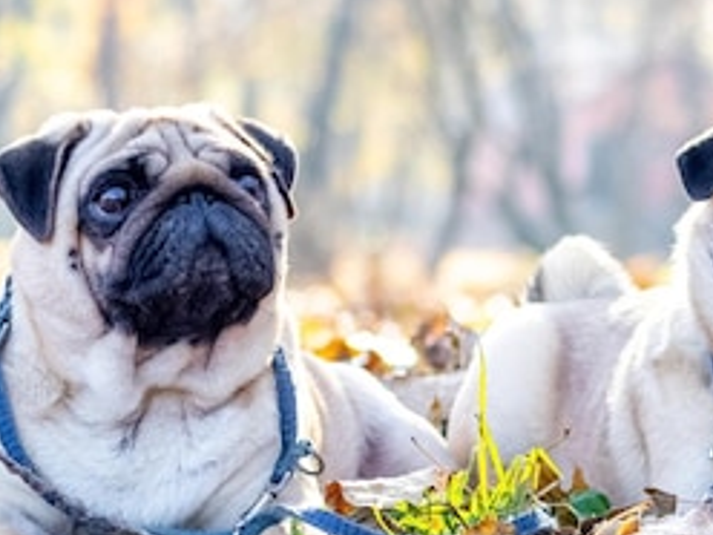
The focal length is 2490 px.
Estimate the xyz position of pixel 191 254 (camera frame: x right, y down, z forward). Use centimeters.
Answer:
(-35, -3, 525)

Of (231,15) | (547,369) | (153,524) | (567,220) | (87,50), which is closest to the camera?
(153,524)

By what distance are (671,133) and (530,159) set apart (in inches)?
1526

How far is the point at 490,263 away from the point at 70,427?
81.6 ft

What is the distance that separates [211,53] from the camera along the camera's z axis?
54.9 meters

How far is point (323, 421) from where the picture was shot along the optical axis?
20.1 ft

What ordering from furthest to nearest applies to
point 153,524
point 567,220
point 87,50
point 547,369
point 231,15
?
1. point 231,15
2. point 87,50
3. point 567,220
4. point 547,369
5. point 153,524

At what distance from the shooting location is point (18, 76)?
59983mm

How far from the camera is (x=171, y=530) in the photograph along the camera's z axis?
17.7 ft

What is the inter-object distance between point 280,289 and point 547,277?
1930mm

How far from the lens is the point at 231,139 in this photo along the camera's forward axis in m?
5.62

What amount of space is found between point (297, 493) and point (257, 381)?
323 mm

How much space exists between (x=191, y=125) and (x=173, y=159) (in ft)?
0.63

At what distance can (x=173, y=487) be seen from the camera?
18.0 ft

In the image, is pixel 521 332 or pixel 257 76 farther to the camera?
pixel 257 76

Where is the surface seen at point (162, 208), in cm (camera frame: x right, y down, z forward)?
(-41, -12, 532)

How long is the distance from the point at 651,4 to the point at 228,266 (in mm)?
54418

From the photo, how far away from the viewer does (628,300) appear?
6.87 metres

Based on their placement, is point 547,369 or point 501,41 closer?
point 547,369

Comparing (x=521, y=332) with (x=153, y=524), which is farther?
(x=521, y=332)

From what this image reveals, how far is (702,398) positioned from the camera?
568 centimetres

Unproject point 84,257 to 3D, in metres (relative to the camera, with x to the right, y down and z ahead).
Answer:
(-0.59, -0.02, 5.45)

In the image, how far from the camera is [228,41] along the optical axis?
5392 cm
